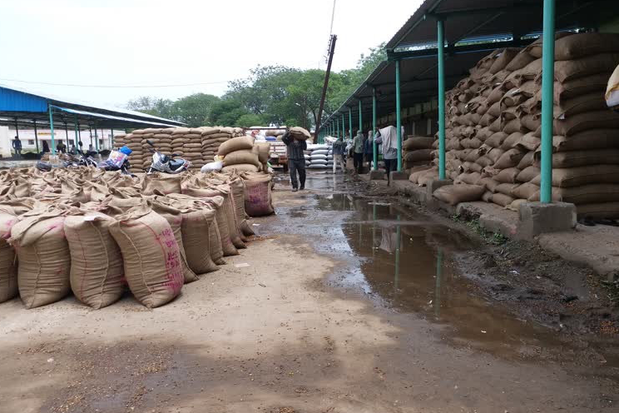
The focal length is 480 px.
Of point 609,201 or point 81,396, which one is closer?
point 81,396

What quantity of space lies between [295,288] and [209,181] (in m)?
2.51

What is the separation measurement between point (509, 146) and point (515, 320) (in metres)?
3.47

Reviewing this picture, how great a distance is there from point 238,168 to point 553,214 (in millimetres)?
6542

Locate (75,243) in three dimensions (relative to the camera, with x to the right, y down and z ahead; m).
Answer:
(-1.62, 0.26, 3.30)

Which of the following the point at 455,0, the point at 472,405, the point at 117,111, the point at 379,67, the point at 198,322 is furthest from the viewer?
the point at 117,111

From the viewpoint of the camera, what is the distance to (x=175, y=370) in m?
2.48

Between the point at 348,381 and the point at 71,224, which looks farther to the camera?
the point at 71,224

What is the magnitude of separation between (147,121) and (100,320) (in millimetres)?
32356

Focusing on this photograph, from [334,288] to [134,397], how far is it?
6.43ft

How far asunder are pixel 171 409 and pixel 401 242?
13.0ft

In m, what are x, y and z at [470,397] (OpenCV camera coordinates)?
(0.73, 0.87, 2.18)

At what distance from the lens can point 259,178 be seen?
7.51 meters

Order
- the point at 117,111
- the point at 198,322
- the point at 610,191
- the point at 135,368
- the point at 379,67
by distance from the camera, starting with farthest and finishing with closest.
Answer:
the point at 117,111
the point at 379,67
the point at 610,191
the point at 198,322
the point at 135,368

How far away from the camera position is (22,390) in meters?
2.28

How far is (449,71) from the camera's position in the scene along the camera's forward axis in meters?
10.7

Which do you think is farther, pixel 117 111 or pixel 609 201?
pixel 117 111

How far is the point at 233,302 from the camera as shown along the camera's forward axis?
3.51 metres

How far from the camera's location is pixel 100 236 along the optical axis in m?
3.32

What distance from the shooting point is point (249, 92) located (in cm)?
5649

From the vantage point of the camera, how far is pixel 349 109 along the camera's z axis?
2013cm

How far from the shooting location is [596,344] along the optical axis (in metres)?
2.77

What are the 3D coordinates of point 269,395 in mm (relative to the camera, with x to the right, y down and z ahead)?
(-187, 877, 2212)
